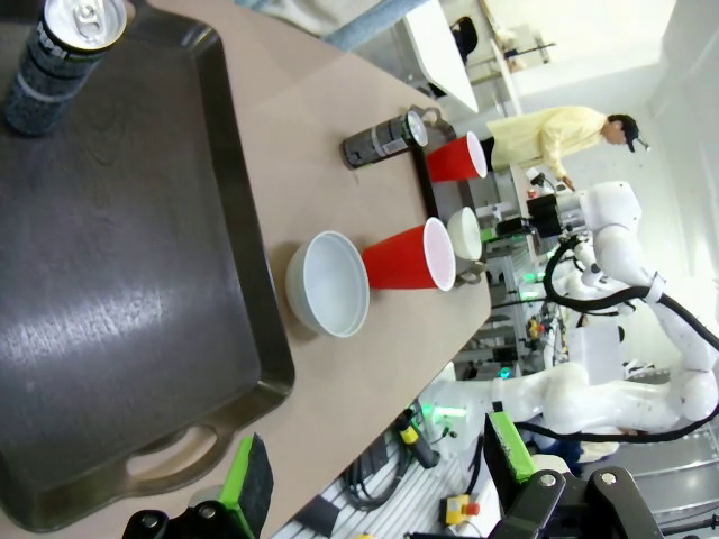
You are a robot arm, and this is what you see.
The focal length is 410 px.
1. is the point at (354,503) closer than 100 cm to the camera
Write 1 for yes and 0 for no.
1
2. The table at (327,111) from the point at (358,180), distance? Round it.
About 11 cm.
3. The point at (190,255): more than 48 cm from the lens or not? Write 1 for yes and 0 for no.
0
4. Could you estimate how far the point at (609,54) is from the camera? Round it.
I'd estimate 296 cm.
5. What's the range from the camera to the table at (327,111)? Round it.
Maybe 54 cm.
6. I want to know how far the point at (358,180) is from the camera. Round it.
58 cm, roughly.
